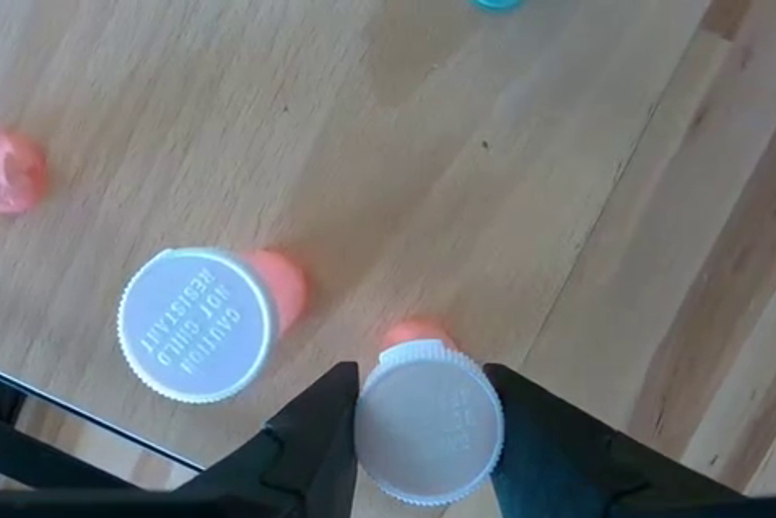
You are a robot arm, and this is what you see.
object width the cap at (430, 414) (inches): 1.0
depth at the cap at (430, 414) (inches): 3.5
